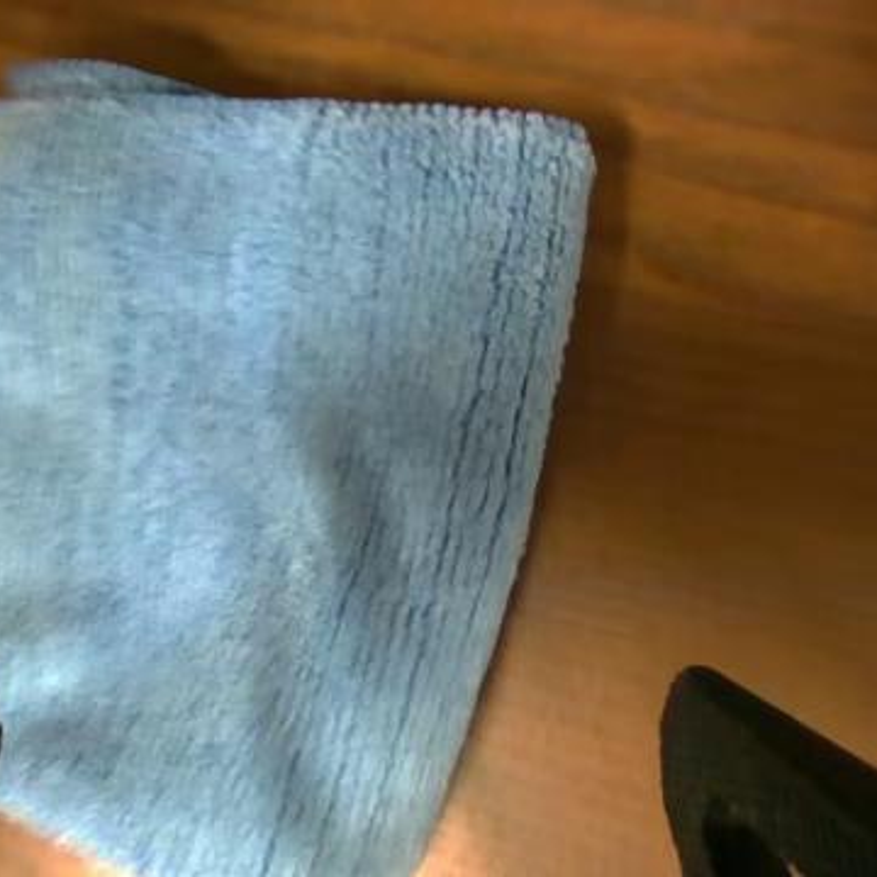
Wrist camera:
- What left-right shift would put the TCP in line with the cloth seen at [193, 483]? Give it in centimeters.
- Left 2.6 cm.
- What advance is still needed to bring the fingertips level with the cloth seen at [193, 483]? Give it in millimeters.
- 68 mm.
